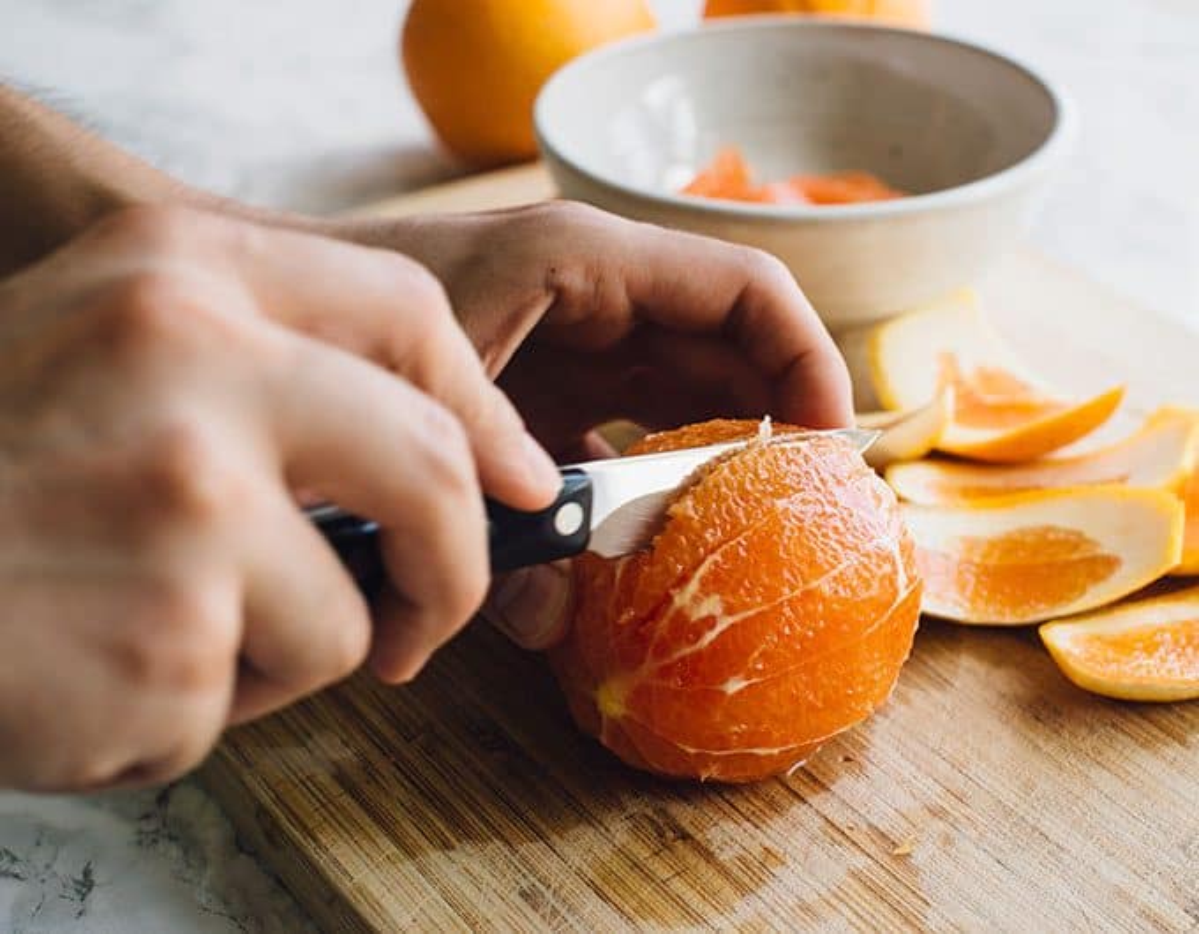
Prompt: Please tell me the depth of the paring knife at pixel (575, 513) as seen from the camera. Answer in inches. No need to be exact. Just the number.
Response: 15

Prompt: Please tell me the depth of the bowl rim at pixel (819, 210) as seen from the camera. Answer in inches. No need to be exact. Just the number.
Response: 20

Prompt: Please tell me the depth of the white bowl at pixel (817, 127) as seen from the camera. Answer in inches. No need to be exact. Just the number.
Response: 24

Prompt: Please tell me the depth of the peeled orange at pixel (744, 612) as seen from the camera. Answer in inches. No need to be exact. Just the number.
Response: 16

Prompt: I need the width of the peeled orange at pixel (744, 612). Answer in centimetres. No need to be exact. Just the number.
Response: 7

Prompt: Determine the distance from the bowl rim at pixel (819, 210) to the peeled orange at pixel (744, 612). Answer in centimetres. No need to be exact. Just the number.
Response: 13

